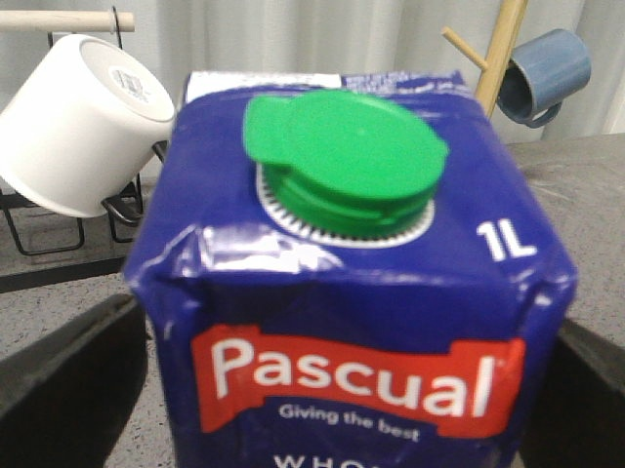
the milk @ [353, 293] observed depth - 6.0 cm
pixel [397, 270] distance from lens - 6.1 cm
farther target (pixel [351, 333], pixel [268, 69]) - pixel [268, 69]
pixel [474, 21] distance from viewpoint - 56.6 cm
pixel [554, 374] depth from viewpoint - 7.7 cm
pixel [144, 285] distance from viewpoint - 6.0 cm
